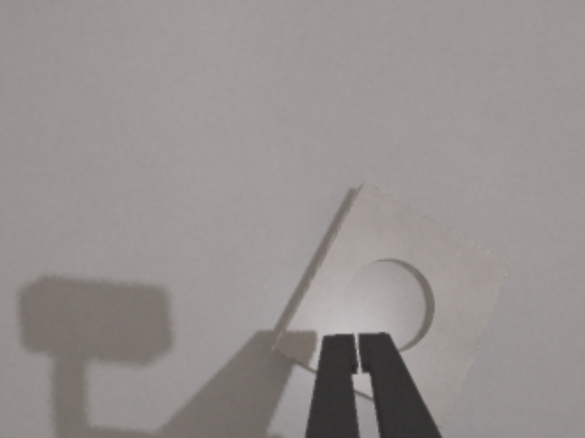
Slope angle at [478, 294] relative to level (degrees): 0 deg
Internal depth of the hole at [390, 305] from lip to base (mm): 6 mm
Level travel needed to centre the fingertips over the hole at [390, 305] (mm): 29 mm
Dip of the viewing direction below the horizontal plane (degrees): 74 deg
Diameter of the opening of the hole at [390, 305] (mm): 38 mm
